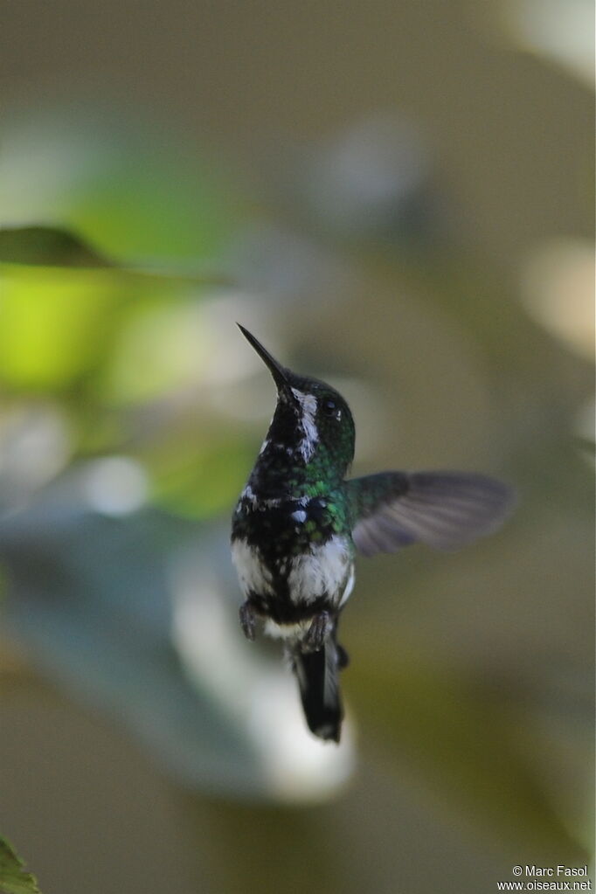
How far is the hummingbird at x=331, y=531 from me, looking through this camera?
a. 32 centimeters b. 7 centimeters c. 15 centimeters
a
